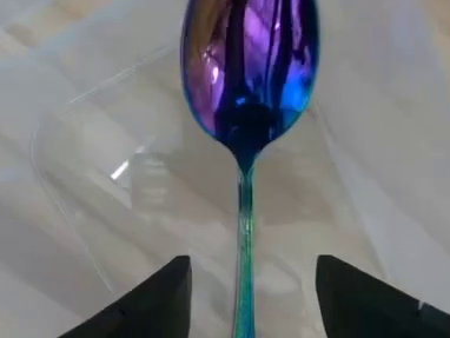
Which way does the iridescent purple-blue spoon near (249, 72) have to go in the picture to reach the container near (204, 166)? Up or down?

down

Is the container near (204, 166) to the right of the fingers? Yes or no?

no

To get the container near (204, 166) over to the iridescent purple-blue spoon near (249, 72), would it have to move closer to the camera or farther from the camera?

closer

